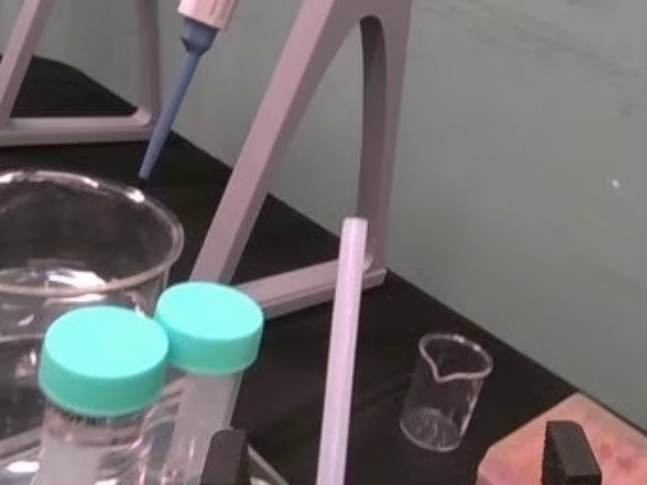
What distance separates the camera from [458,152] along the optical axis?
0.816 meters

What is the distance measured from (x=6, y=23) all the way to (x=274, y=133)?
1.398 metres

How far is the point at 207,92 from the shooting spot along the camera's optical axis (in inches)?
43.35

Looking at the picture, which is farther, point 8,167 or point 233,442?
point 8,167

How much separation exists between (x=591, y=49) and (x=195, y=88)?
623 mm

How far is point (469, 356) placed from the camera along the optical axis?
1.311ft

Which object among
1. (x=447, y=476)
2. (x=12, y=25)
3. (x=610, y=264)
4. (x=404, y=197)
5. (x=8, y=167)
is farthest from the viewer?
(x=12, y=25)

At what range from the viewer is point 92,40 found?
1338 millimetres

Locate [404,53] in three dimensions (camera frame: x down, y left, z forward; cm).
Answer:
(-11.5, -4.9, 44.0)

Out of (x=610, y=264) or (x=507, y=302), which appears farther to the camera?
(x=507, y=302)

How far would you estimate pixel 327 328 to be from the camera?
1.562ft

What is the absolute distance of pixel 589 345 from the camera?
2.451 feet

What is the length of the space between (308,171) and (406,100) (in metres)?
0.183

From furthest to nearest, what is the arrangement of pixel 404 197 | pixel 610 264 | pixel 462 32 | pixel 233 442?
pixel 404 197, pixel 462 32, pixel 610 264, pixel 233 442

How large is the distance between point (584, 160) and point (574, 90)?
0.226 feet

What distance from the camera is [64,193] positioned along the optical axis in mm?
306

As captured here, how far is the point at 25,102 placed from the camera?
0.706 metres

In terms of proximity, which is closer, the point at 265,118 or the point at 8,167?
the point at 265,118

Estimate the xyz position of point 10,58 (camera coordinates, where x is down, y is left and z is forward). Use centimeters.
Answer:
(-14.5, 24.6, 57.9)

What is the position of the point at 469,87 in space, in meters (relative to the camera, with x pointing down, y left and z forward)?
(-0.170, -0.160, 0.790)

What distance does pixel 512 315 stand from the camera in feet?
2.642

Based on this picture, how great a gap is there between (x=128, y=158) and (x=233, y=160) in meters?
0.445

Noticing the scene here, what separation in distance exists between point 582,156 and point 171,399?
1.911 feet
